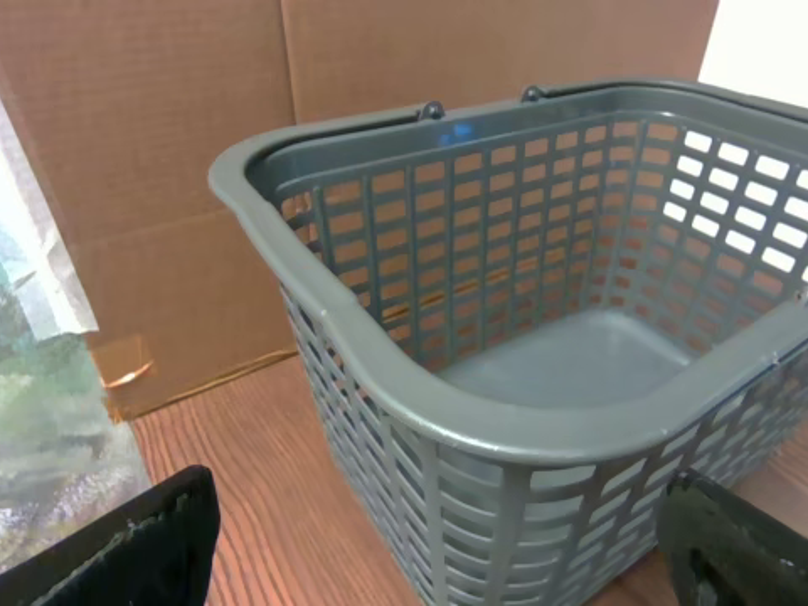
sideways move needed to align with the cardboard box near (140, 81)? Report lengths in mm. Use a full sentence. The left/right gap between the gripper fingers and the cardboard box near (140, 81) measures 210 millimetres left.
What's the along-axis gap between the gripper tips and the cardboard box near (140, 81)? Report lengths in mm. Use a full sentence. The approach-axis offset between the TCP and the cardboard box near (140, 81) is 344 millimetres.
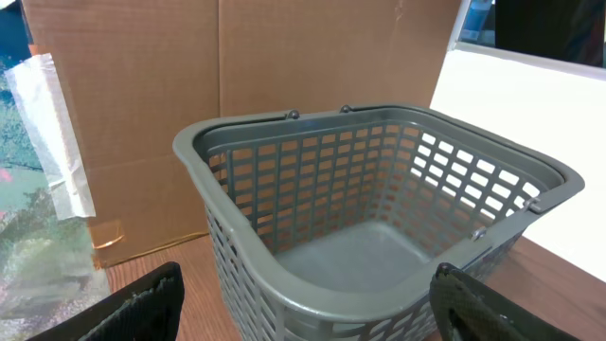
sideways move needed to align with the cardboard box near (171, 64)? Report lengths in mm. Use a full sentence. The left/right gap between the gripper fingers and the cardboard box near (171, 64) measures 182 millimetres left.
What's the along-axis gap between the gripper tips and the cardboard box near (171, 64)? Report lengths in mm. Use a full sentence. The approach-axis offset between the TCP and the cardboard box near (171, 64) is 367 millimetres.
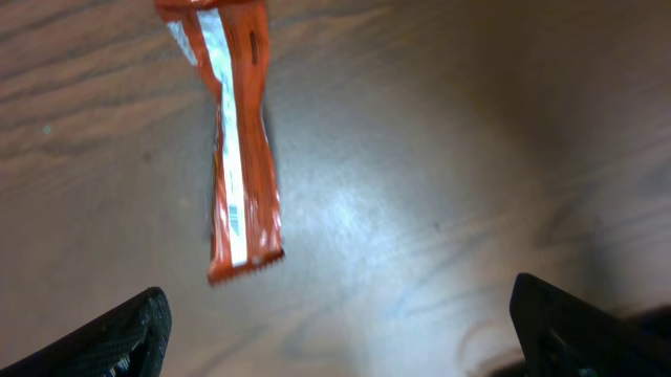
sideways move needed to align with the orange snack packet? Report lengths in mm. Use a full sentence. The left/right gap between the gripper fingers and the orange snack packet measures 63 millimetres left.
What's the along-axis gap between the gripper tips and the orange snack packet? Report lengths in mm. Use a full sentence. The approach-axis offset between the TCP and the orange snack packet is 129 millimetres.
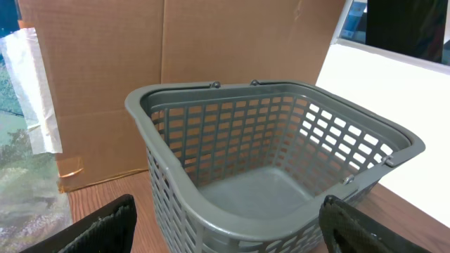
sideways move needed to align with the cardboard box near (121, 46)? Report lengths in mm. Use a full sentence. The left/right gap between the gripper fingers and the cardboard box near (121, 46) measures 191 millimetres left.
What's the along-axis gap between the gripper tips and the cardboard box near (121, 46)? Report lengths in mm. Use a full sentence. The approach-axis offset between the TCP and the cardboard box near (121, 46) is 361 millimetres.
